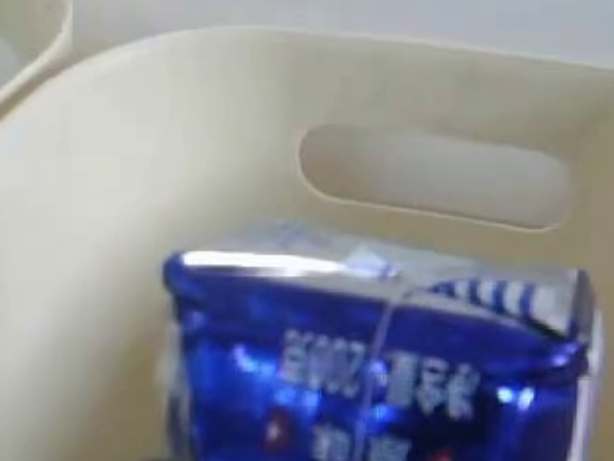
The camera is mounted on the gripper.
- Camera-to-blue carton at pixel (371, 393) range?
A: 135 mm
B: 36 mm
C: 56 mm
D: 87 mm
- D
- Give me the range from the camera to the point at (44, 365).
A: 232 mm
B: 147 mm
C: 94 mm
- A
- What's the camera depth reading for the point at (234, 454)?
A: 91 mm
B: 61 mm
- A
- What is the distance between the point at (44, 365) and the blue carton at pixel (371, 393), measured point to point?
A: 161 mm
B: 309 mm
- A
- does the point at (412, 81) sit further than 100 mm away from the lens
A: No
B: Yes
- B
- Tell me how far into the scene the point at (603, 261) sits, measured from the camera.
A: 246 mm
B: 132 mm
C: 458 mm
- A
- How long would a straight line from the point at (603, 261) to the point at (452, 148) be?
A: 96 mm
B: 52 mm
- B
